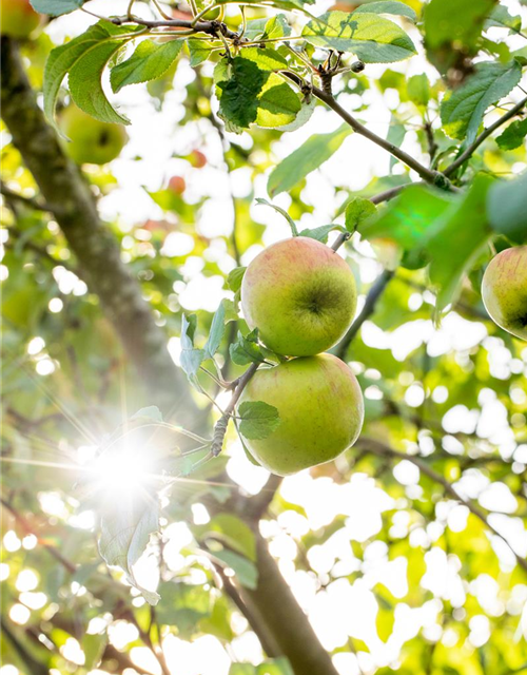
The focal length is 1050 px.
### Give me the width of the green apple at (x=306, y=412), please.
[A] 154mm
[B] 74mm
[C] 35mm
[B]

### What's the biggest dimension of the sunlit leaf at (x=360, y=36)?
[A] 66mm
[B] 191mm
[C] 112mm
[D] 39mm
[A]

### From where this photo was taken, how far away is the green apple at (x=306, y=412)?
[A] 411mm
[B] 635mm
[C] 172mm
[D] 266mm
[B]

